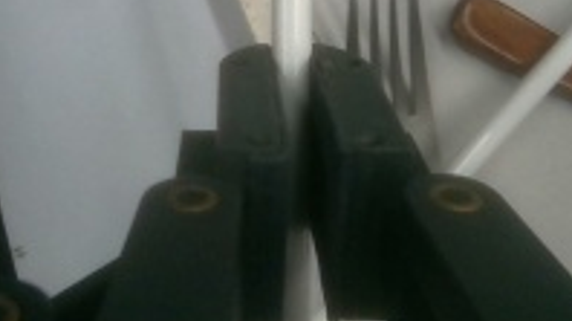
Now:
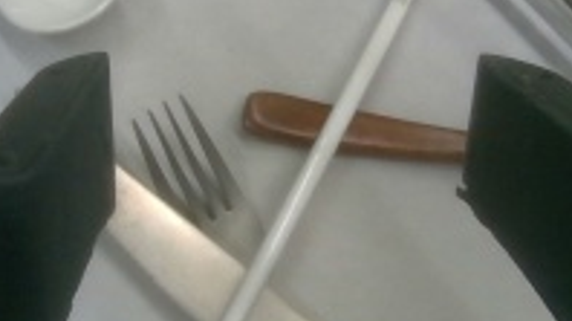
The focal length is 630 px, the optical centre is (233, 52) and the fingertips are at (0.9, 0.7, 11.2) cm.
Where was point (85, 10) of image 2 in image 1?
out of view
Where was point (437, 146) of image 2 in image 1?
out of view
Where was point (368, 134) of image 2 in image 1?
out of view
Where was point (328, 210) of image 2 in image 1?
[516, 150]
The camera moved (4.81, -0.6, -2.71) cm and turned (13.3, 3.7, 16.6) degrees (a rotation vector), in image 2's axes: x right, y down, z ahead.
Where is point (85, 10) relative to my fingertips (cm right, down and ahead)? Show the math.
In image 1: out of view, so can't triangulate
Depth by eye: about 20.5 cm
Right of the camera = (x - centre x) * depth / focal length = (85 - 233) * 20.5 / 630 = -4.8 cm
Down from the camera = (y - centre y) * depth / focal length = (10 - 52) * 20.5 / 630 = -1.4 cm
Offset = (right, down, depth) - fingertips = (-4.8, -1.4, 20.5) - (0.9, 0.7, 11.2) = (-5.7, -2.1, 9.3) cm
Is that point where the fingertips would close? no
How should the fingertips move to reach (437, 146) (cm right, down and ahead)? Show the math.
In image 1: out of view, so can't triangulate
Depth by eye: about 20.2 cm
Right of the camera = (x - centre x) * depth / focal length = (437 - 233) * 20.2 / 630 = 6.5 cm
Down from the camera = (y - centre y) * depth / focal length = (146 - 52) * 20.2 / 630 = 3.0 cm
Offset = (right, down, depth) - fingertips = (6.5, 3.0, 20.2) - (0.9, 0.7, 11.2) = (5.6, 2.3, 9.0) cm
Is that point where the fingertips would close? no
